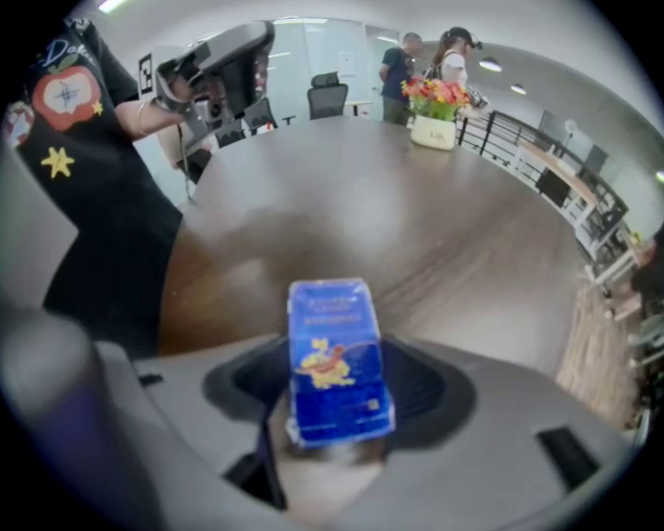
Operator: the spot at <373, 198> further from lens than the spot at <427, 237>
Robot: Yes
Operator: Of the two, the spot at <225, 304> and the spot at <225, 252>, which one is farther back?
Robot: The spot at <225, 252>
Operator: Would you say the spot at <403, 283> sits under 34 centimeters away from the camera?
Robot: Yes
Operator: How far does the camera sit from the spot at <374, 227>? Give it in centimeters.
Robot: Approx. 18.7 centimeters
Operator: Tell me how far into the scene the spot at <205, 337> sits, measured from the camera. Give it in centimeters.
Robot: Approx. 13.6 centimeters
Operator: Say how far the spot at <373, 198> is from the spot at <374, 227>. Give it in centimeters.
Robot: Approx. 6.4 centimeters
